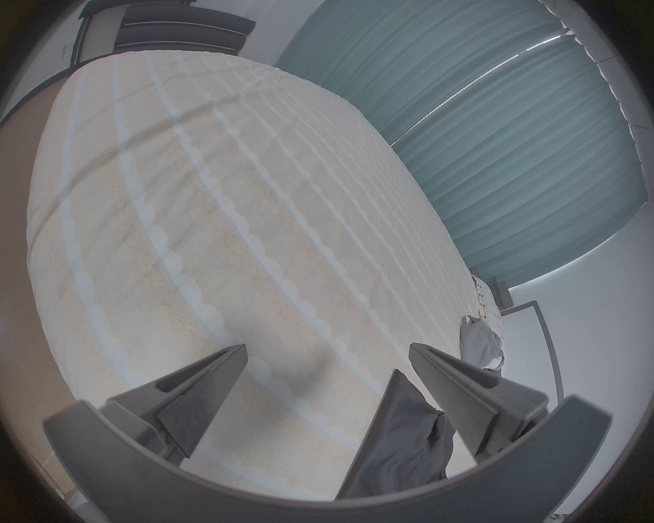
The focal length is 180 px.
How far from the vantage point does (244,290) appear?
5.88 inches

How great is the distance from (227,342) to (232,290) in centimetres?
4.4

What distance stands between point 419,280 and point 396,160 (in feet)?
2.676

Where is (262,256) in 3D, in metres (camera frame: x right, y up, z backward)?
(-0.065, 0.005, -0.174)

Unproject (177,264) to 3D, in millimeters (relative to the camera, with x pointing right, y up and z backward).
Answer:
(-123, -3, -119)

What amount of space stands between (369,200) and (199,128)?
0.344 m

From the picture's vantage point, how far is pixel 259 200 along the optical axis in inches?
7.70

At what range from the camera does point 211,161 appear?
171mm

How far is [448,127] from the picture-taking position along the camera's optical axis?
951 millimetres

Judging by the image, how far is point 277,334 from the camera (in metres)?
0.152

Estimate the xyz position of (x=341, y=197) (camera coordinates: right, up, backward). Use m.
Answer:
(0.027, 0.117, -0.309)

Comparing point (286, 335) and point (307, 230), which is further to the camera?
point (307, 230)

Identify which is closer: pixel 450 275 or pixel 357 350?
pixel 357 350

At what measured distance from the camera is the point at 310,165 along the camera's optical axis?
29.2 cm

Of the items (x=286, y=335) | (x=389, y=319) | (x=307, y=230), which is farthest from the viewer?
(x=389, y=319)

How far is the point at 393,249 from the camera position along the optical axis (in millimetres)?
360

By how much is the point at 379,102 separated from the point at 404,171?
82.1 cm

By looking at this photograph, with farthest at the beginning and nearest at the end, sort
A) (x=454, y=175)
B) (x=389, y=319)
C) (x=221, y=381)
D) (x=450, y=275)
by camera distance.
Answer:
(x=454, y=175)
(x=450, y=275)
(x=389, y=319)
(x=221, y=381)

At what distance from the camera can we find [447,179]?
1161 millimetres

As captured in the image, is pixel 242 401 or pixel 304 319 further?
pixel 304 319

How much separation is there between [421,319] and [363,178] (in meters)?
0.356

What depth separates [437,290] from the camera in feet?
1.505

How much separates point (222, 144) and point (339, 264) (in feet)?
0.755
